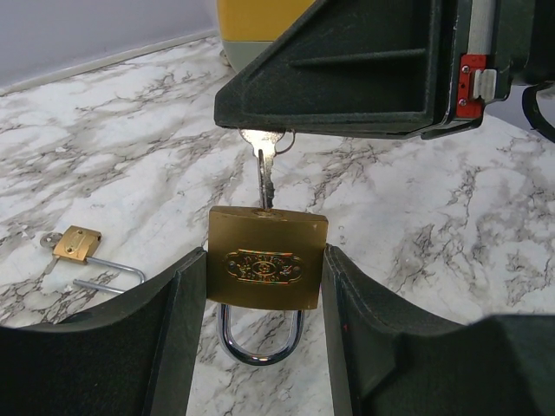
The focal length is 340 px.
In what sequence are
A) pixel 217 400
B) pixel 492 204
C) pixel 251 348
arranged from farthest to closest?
pixel 492 204 → pixel 251 348 → pixel 217 400

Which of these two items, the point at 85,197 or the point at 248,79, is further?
the point at 85,197

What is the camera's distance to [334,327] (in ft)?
0.375

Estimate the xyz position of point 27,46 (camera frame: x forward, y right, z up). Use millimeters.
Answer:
(457, -344, 226)

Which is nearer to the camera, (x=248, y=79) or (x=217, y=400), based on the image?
(x=248, y=79)

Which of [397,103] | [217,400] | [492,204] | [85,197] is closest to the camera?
[397,103]

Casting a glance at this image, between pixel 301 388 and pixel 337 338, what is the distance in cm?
15.2

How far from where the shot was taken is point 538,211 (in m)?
0.390

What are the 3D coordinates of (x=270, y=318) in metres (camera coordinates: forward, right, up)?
(0.269, -0.008, -0.084)

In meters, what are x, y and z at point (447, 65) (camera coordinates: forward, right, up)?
(0.111, 0.055, 0.049)

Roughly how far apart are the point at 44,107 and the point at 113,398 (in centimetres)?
47.3

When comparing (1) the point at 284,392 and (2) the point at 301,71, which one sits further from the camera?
(1) the point at 284,392

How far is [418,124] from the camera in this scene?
4.59 inches

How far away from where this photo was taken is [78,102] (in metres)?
0.434

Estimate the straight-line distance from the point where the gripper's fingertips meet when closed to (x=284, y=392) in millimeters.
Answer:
136

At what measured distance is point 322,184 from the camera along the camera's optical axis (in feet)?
1.250

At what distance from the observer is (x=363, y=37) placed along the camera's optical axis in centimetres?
12.7

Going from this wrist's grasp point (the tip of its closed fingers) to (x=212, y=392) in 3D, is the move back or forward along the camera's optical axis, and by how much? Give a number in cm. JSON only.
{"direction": "forward", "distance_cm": 8.0}

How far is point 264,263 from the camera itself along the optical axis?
0.135 metres

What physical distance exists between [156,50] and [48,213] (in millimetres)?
378

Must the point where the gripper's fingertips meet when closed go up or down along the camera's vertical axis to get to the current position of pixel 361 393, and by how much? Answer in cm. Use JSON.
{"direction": "down", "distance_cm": 2.6}

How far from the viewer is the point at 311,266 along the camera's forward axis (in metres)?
0.137

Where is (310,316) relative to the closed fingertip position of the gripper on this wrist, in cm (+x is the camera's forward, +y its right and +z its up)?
(12.5, 3.2, -6.5)

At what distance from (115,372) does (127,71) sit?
539 millimetres

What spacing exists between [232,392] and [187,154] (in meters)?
0.257

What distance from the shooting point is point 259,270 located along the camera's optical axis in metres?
0.135
